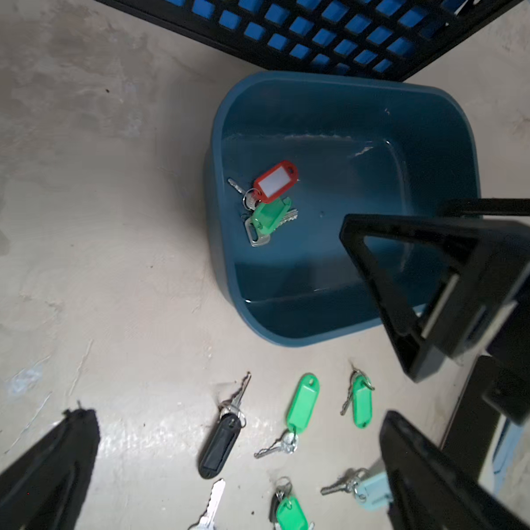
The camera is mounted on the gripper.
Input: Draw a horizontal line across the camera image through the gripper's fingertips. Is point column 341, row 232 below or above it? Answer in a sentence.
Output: Point column 341, row 232 appears above the gripper's fingertips in the camera image.
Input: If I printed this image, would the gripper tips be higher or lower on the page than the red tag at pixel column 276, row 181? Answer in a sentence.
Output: The gripper tips are lower in the image.
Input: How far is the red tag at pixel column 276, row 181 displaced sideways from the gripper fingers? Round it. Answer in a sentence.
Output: With respect to the gripper tips, the lateral displacement of the red tag at pixel column 276, row 181 is 3 cm to the right.
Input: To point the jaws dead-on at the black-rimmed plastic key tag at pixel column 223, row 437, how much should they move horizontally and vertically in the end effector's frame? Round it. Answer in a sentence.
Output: Getting the TCP in line with the black-rimmed plastic key tag at pixel column 223, row 437 takes 1 cm to the left and 13 cm down.
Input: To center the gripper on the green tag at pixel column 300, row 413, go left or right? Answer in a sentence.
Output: To line up with the green tag at pixel column 300, row 413, the gripper must shift right.
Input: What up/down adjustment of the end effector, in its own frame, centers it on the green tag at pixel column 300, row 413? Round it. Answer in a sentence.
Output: The gripper's vertical error to the green tag at pixel column 300, row 413, expressed in its own frame, is 14 cm down.
